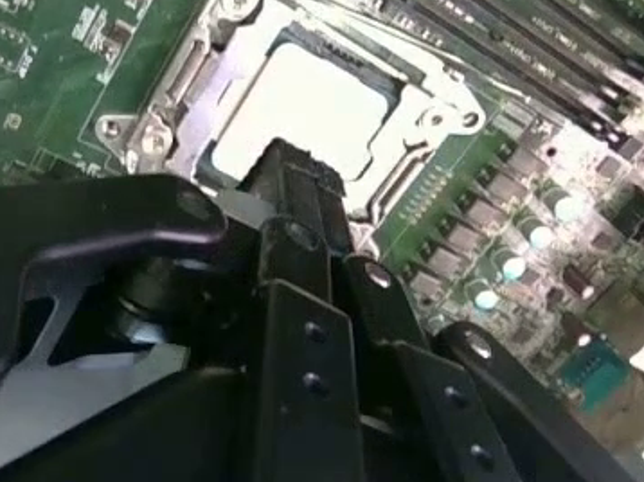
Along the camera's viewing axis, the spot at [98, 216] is 97mm out.
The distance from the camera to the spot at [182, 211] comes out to 110mm.
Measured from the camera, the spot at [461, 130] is 229mm away.
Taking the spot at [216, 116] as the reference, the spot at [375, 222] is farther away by 32mm.
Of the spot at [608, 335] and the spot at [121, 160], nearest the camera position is the spot at [121, 160].
